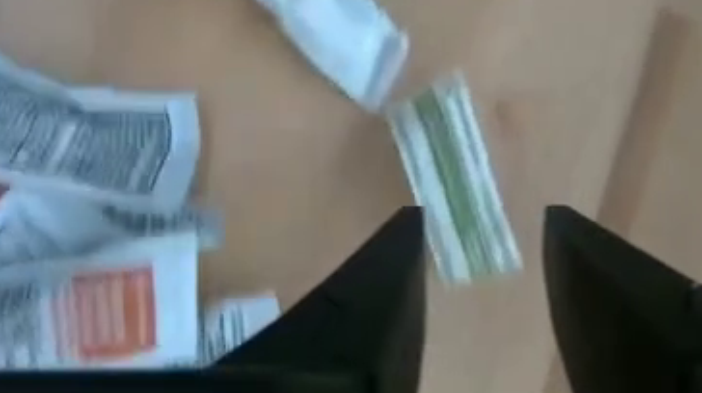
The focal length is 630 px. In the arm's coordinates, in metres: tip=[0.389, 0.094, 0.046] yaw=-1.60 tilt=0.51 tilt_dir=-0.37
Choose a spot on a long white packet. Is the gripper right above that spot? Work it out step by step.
Long white packet: pixel (97, 311)
Where the gripper would land: (443, 228)
Error right in the image ≈ -0.076 m
Error up in the image ≈ -0.016 m
Image right, in the arm's axes = (cos(yaw), sin(yaw)) = (cos(-1.60), sin(-1.60)) = (-0.029, -1.000)
Image up, in the arm's axes = (-sin(yaw), cos(yaw)) = (1.000, -0.029)
Move = error right × image right + error up × image up = -0.076 × (-0.029, -1.000) + (-0.016) × (1.000, -0.029) = (-0.014, 0.076) m
Target = tip + move = (0.389, 0.094) + (-0.014, 0.076) = (0.375, 0.170) m
Length of the move = √((-0.014)² + 0.076²) = 0.077 m
Lined up (within 0.02 m)? 0.077 ≥ 0.02, so no
